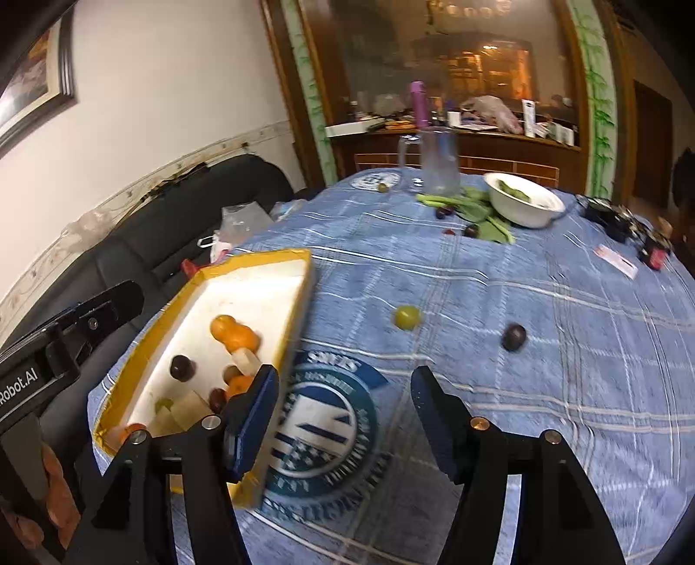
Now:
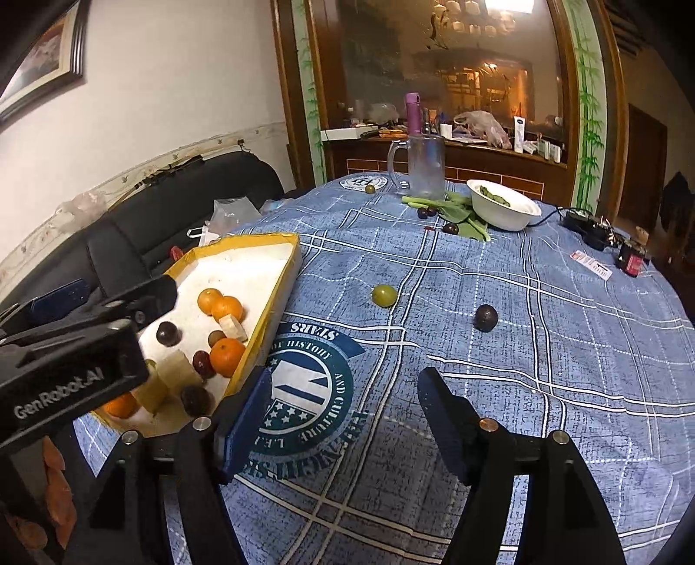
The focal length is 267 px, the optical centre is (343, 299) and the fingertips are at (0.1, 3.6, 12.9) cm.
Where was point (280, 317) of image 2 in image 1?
[296, 344]
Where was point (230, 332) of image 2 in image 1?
[245, 368]
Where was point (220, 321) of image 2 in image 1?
[234, 355]
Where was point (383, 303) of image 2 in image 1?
[405, 325]
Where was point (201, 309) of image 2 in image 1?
[214, 338]
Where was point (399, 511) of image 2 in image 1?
[423, 553]
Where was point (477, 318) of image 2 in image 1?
[506, 338]
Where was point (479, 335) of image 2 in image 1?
[507, 357]
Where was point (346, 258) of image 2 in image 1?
[364, 272]
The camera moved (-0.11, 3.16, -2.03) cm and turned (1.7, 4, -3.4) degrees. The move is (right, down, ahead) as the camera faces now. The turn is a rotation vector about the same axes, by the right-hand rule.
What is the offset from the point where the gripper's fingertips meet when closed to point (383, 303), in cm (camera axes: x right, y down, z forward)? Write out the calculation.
Same point in image 1: (405, 325)
Lens distortion: small
Without the rotation = (405, 325) rotated by (-1.7, -4, 3.4) degrees = (384, 336)
Shift in y = 336 - 303 = 33 px
Pixels from centre = 336 - 299 = 37 px
Depth = (focal length * move down - pixels from centre * move ahead) / shift = (267 * 3.16 - 37 * (-2.03)) / 33 = (843.72 - (-75.11)) / 33 = 918.83 / 33 = 27.8 cm
Right of the camera = (x - centre x) * depth / focal length = (383 - 343) * 27.8 / 267 = 4.2 cm
Down from the camera = (y - centre y) * depth / focal length = (303 - 299) * 27.8 / 267 = 0.4 cm
From the fingertips = (right, down, depth) - fingertips = (4.2, 0.4, 27.8) - (0.1, 3.6, 12.9) = (4.1, -3.2, 14.9) cm
If I closed now, would that point be between the fingertips? no
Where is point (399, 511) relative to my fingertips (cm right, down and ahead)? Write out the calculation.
Same point in image 1: (423, 553)
Lens distortion: too large to triangulate
Estimated depth: about 12.1 cm
Right of the camera: about 3.4 cm
Down from the camera: about 12.8 cm
From the fingertips = (right, down, depth) - fingertips = (3.4, 12.8, 12.1) - (0.1, 3.6, 12.9) = (3.3, 9.2, -0.8) cm
If I closed now, would that point be between the fingertips? no
